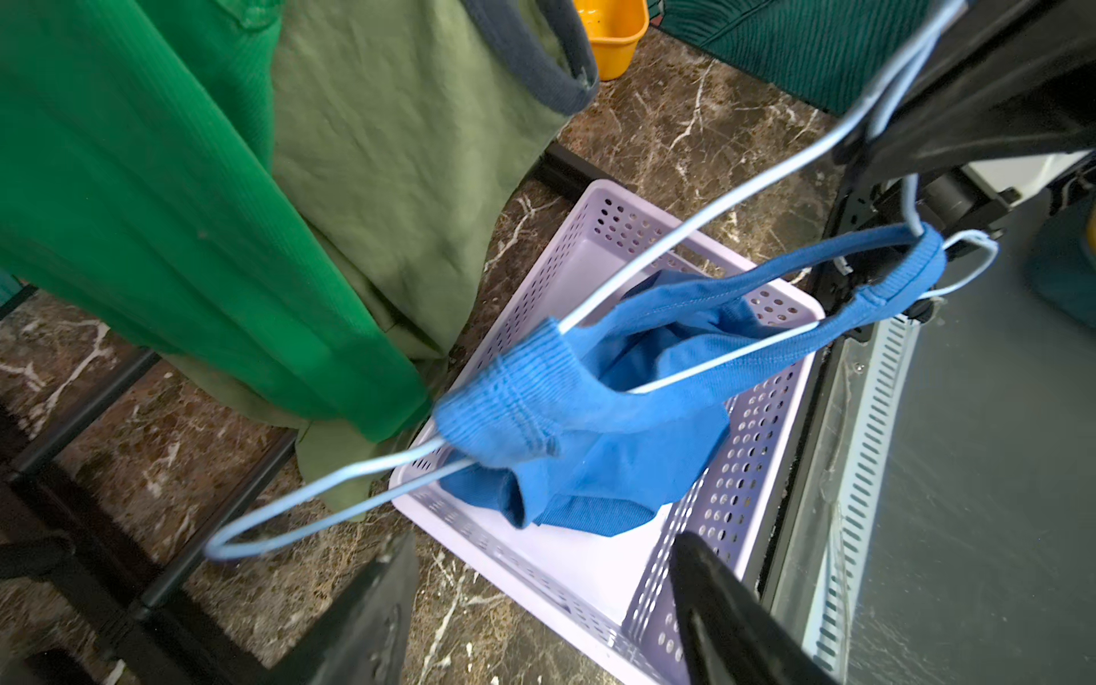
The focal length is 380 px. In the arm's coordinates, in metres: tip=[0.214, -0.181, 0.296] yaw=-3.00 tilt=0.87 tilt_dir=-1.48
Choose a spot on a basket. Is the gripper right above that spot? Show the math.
Basket: at (588, 581)
Where the gripper would land: (520, 517)
Error right in the image: about 0.062 m
Error up in the image: about -0.049 m
Image right, in the arm's axes = (cos(yaw), sin(yaw)) = (cos(-3.00), sin(-3.00)) = (-0.990, -0.141)
Image up, in the arm's axes = (-sin(yaw), cos(yaw)) = (0.141, -0.990)
Move = error right * image right + error up * image up = 0.062 * (-0.990, -0.141) + (-0.049) * (0.141, -0.990) = (-0.068, 0.040) m
Target = tip + move = (0.214, -0.181) + (-0.068, 0.040) = (0.146, -0.141) m
Length of the move = sqrt((-0.068)^2 + 0.040^2) = 0.079 m
Lined up (within 0.02 m)? 0.079 >= 0.02, so no
